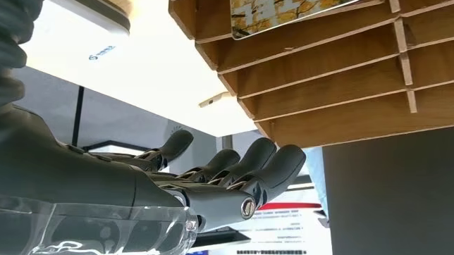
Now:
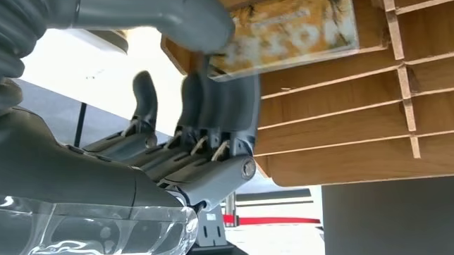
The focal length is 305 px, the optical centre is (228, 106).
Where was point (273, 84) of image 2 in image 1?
[277, 44]
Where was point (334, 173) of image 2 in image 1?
[335, 134]
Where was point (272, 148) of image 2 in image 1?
[276, 112]
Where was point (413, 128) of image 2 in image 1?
[410, 82]
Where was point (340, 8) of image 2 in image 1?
out of view
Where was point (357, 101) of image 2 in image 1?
[356, 58]
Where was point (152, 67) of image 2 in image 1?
[153, 46]
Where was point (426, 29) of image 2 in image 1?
out of view
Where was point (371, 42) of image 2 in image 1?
out of view
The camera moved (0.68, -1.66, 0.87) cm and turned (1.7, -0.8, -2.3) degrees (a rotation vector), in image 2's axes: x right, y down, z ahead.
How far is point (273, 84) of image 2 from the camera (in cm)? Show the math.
Same point in image 1: (277, 44)
Lens distortion: small
Corrected for the turn = (277, 44) rotated by (-1.7, 0.8, 2.3) degrees = (283, 55)
Parallax in y = 55 − 84 = -29 px
Pixels from centre = 55 − 106 = -51 px
Depth = (focal length × move down − pixels from centre × move ahead) ÷ parallax = (305 × (-1.66) − (-51) × 0.87) ÷ (-29) = (-506.3 − (-44.37)) ÷ (-29) = -461.93 ÷ (-29) = 15.9 cm
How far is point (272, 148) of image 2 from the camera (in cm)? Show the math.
Same point in image 1: (276, 112)
Lens distortion: small
Corrected for the turn = (276, 112) rotated by (-1.7, 0.8, 2.3) degrees = (280, 123)
Parallax in y = 123 − 148 = -25 px
Pixels from centre = 123 − 106 = 17 px
Depth = (focal length × move down − pixels from centre × move ahead) ÷ parallax = (305 × (-1.66) − 17 × 0.87) ÷ (-25) = (-506.3 − 14.79) ÷ (-25) = -521.09 ÷ (-25) = 20.8 cm
